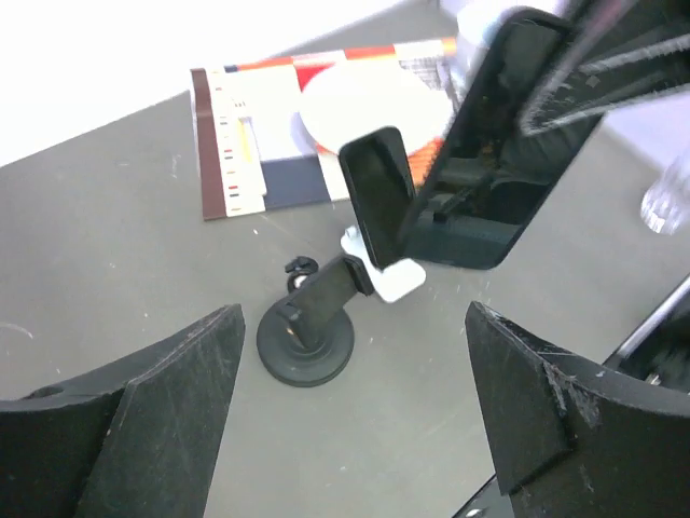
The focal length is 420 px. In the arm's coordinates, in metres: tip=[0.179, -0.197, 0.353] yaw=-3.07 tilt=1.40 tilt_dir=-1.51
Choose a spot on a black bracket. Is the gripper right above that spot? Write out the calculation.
Black bracket: pixel (305, 335)
Where the gripper would land: (335, 441)
Gap right in the image ≈ -0.027 m
Gap up in the image ≈ 0.048 m
Image right, in the arm's axes = (cos(yaw), sin(yaw)) = (cos(-3.07), sin(-3.07)) = (-0.997, -0.072)
Image up, in the arm's axes = (-sin(yaw), cos(yaw)) = (0.072, -0.997)
Move = gap right * image right + gap up * image up = -0.027 * (-0.997, -0.072) + 0.048 * (0.072, -0.997) = (0.030, -0.046) m
New position = tip + move = (0.179, -0.197) + (0.030, -0.046) = (0.209, -0.243) m
Length of the move = sqrt(0.030^2 + (-0.046)^2) = 0.055 m
Lined up (within 0.02 m)? 0.055 >= 0.02, so no
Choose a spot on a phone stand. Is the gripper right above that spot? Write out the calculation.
Phone stand: pixel (399, 280)
Where the gripper would land: (335, 441)
Gap right in the image ≈ 0.076 m
Gap up in the image ≈ 0.191 m
Image right, in the arm's axes = (cos(yaw), sin(yaw)) = (cos(-3.07), sin(-3.07)) = (-0.997, -0.072)
Image up, in the arm's axes = (-sin(yaw), cos(yaw)) = (0.072, -0.997)
Move = gap right * image right + gap up * image up = 0.076 * (-0.997, -0.072) + 0.191 * (0.072, -0.997) = (-0.062, -0.196) m
New position = tip + move = (0.179, -0.197) + (-0.062, -0.196) = (0.117, -0.393) m
Length of the move = sqrt((-0.062)^2 + (-0.196)^2) = 0.206 m
Lined up (within 0.02 m)? 0.206 >= 0.02, so no
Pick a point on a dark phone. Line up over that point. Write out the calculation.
Dark phone: pixel (374, 164)
Where the gripper would land: (335, 441)
Gap right in the image ≈ 0.031 m
Gap up in the image ≈ 0.246 m
Image right, in the arm's axes = (cos(yaw), sin(yaw)) = (cos(-3.07), sin(-3.07)) = (-0.997, -0.072)
Image up, in the arm's axes = (-sin(yaw), cos(yaw)) = (0.072, -0.997)
Move = gap right * image right + gap up * image up = 0.031 * (-0.997, -0.072) + 0.246 * (0.072, -0.997) = (-0.013, -0.247) m
New position = tip + move = (0.179, -0.197) + (-0.013, -0.247) = (0.166, -0.444) m
Length of the move = sqrt((-0.013)^2 + (-0.247)^2) = 0.247 m
Already lined up (within 0.02 m)? 0.247 >= 0.02, so no
